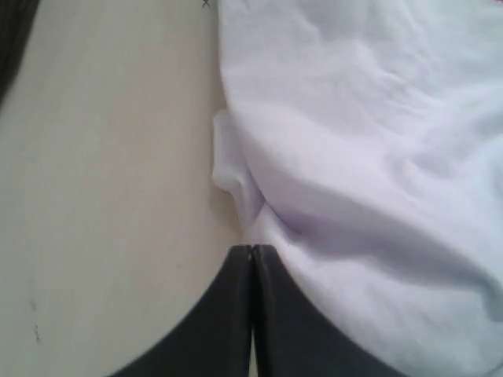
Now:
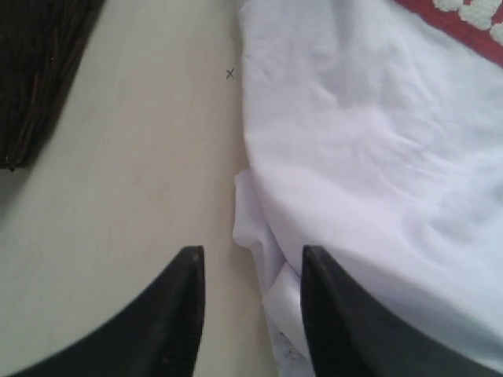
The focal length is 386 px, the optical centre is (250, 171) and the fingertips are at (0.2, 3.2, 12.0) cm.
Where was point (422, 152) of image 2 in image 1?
[406, 88]
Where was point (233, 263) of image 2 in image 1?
[214, 202]
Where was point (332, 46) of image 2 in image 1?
out of view
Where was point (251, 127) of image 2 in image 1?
[228, 63]
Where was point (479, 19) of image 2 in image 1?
out of view
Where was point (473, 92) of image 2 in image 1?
[462, 23]
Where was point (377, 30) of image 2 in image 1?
out of view
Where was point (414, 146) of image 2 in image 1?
[398, 81]
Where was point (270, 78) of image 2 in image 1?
[249, 7]
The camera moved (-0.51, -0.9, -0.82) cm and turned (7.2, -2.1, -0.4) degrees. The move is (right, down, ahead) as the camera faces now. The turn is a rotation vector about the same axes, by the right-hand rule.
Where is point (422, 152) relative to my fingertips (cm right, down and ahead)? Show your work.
Same point in image 1: (406, 88)
Lens distortion: small
Without the rotation = (406, 88) rotated by (-7.2, 2.1, 0.4) degrees = (420, 138)
Shift in y = 138 - 152 = -14 px
Pixels from centre = 138 - 171 = -33 px
Depth = (focal length · move down - pixels from centre · move ahead) / shift = (386 · (-0.9) - (-33) · (-0.82)) / (-14) = (-347.4 - 27.06) / (-14) = -374.46 / (-14) = 26.7 cm
Right of the camera = (x - centre x) · depth / focal length = (422 - 250) · 26.7 / 386 = 11.9 cm
Down from the camera = (y - centre y) · depth / focal length = (152 - 171) · 26.7 / 386 = -1.3 cm
Offset = (right, down, depth) - fingertips = (11.9, -1.3, 26.7) - (0.2, 3.2, 12.0) = (11.7, -4.5, 14.7) cm
Between the fingers? no
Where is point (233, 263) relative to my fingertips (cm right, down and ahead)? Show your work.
Same point in image 1: (214, 202)
Lens distortion: small, but there's too little parallax to triangulate reliably
Depth ≈ 31.3 cm
Right of the camera = (x - centre x) · depth / focal length = (233 - 250) · 31.3 / 386 = -1.4 cm
Down from the camera = (y - centre y) · depth / focal length = (263 - 171) · 31.3 / 386 = 7.5 cm
Offset = (right, down, depth) - fingertips = (-1.4, 7.5, 31.3) - (0.2, 3.2, 12.0) = (-1.6, 4.3, 19.3) cm
Between the fingers? no
